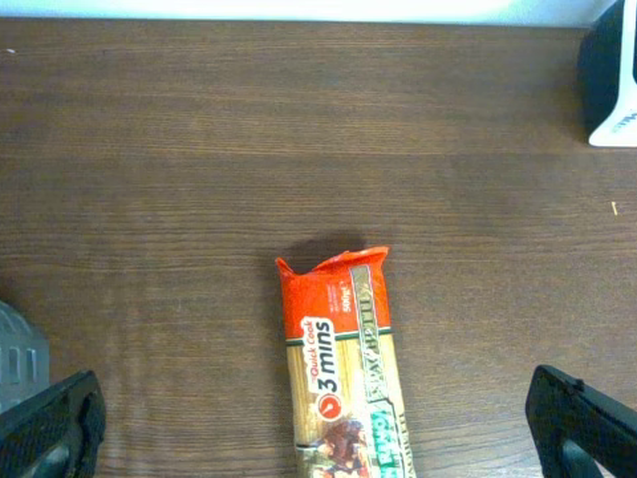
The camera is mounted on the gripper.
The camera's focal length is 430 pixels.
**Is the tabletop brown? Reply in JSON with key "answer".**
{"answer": "yes"}

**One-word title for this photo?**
Spaghetti

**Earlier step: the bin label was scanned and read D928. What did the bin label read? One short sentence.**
The bin label read D928.

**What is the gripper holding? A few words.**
Nothing, it's empty

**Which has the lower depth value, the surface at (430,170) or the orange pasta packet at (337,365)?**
the orange pasta packet at (337,365)

